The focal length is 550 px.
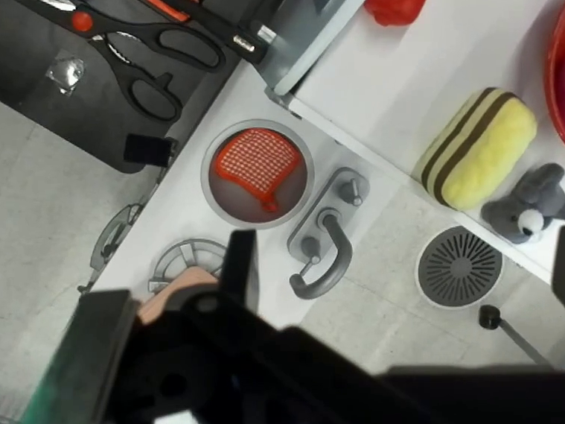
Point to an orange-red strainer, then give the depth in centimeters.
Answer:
(257, 160), 80.9 centimeters

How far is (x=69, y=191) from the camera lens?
119.3 centimetres

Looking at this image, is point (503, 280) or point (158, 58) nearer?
point (158, 58)

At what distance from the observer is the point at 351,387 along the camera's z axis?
8.4 centimetres

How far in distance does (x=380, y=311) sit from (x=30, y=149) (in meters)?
0.894

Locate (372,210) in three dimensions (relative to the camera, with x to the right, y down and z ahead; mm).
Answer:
(137, -2, 825)

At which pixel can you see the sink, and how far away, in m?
[234, 201], 0.819 m

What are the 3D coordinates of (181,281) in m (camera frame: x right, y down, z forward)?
(-0.145, 0.099, 0.796)

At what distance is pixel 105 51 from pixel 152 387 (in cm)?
40.7

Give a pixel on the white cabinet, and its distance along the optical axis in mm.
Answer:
[481,20], 379 mm

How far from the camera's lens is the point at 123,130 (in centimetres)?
49.6

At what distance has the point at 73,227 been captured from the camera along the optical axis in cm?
122.2

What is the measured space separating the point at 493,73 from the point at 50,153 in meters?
0.998

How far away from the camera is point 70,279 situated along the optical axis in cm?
126.2

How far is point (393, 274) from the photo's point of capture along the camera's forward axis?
136.2cm

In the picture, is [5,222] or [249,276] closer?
[249,276]

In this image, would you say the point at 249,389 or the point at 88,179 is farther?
the point at 88,179

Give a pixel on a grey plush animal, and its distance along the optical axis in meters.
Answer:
(534, 200), 0.389 meters

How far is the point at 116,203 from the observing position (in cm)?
121.5

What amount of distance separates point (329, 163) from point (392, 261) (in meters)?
0.623

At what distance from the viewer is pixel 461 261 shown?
1.374m
